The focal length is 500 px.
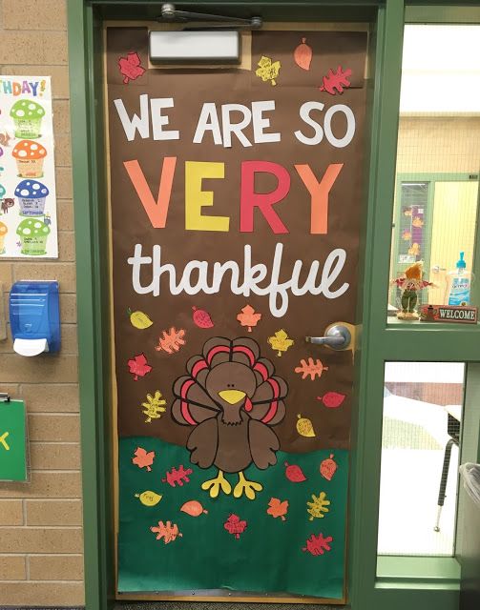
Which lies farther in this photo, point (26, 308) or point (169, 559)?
point (169, 559)

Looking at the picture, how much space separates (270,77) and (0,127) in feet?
2.86

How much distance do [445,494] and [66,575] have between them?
1376 mm

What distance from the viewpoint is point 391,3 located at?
1506 mm

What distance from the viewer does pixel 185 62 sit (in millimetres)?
1635

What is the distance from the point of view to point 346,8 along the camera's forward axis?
1562 millimetres

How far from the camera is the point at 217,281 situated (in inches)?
68.9

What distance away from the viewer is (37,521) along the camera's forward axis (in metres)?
1.75

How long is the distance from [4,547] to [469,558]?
155cm

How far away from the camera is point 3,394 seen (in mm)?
1678

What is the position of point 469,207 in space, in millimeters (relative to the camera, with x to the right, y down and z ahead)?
(760, -323, 1665)

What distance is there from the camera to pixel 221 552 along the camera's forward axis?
1.87 meters

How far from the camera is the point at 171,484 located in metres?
1.83

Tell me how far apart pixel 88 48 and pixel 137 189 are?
0.44 metres

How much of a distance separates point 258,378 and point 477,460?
807 mm

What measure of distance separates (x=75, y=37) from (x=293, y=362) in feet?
4.10

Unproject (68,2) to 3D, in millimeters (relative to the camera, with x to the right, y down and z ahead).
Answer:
(-514, -906, 1506)

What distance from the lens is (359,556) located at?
1.73 meters

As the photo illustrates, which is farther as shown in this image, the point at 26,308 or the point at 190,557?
the point at 190,557

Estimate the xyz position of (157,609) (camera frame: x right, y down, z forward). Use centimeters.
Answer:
(-30, 112, 186)
